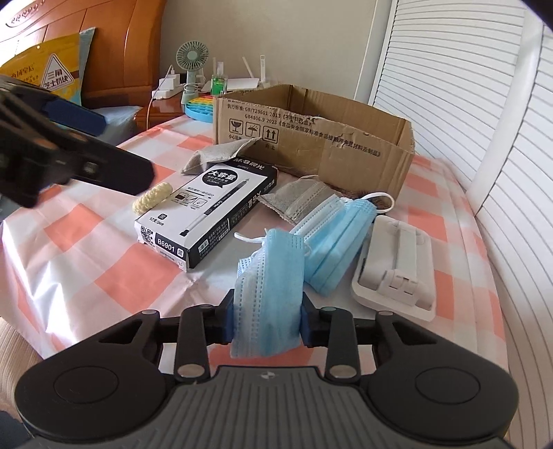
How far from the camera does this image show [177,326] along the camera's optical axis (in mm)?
84

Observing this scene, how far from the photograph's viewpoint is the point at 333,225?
0.200 metres

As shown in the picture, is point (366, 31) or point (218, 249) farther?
point (366, 31)

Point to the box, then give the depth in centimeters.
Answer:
(311,138), 27.5 centimeters

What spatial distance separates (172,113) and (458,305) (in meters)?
0.768

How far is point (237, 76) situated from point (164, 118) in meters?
0.453

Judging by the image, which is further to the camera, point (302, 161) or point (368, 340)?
point (302, 161)

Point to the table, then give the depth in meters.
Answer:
(86, 249), 0.192 meters

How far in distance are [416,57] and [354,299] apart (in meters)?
0.810

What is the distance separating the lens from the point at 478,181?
0.342 meters

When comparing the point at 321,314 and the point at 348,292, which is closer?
the point at 321,314

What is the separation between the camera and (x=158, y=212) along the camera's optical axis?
209 millimetres

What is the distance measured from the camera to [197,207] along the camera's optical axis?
0.217 meters

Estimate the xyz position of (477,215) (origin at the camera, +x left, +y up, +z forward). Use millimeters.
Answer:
(-374, 38, 348)

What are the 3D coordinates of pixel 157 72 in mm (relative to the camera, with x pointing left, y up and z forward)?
(416, 618, 756)

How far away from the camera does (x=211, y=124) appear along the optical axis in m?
0.435

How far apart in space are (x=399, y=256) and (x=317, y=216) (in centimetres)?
7.6

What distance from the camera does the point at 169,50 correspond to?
0.812 meters

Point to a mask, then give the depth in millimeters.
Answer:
(268,294), 116 millimeters

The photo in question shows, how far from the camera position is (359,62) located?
84.4 centimetres
